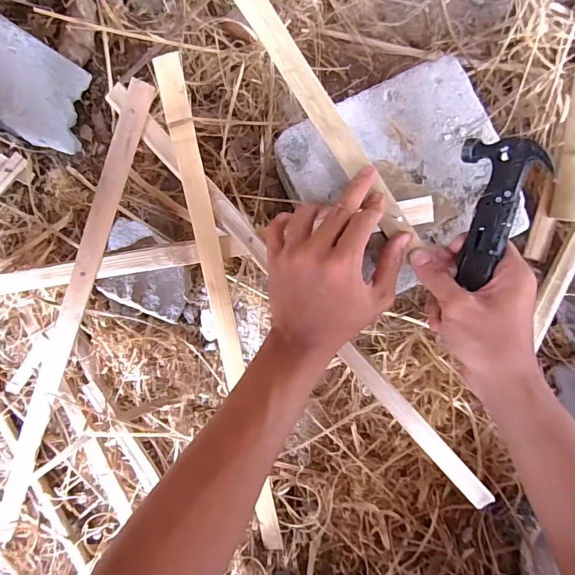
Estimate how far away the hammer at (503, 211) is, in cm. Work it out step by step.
Edges: (481, 140), (472, 292)
Actual size across the view ≈ 12.8 cm
Apparent size = √((481 - 472)² + (292 - 140)²) = 152 px
Focal length ≈ 420 px
Distance = focal length × actual size / apparent size = 420 × 12.8 / 152 = 35.4 cm
